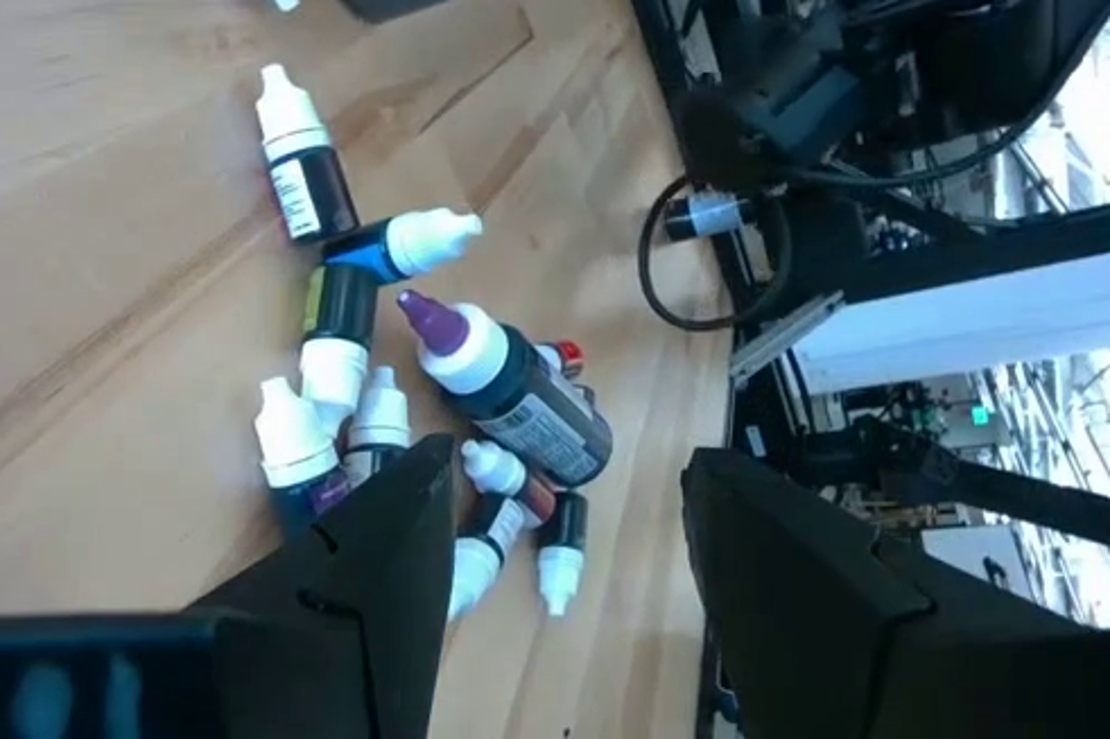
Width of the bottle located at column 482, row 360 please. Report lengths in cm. 2.7 cm
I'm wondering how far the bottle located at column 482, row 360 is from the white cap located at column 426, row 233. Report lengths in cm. 4.3 cm
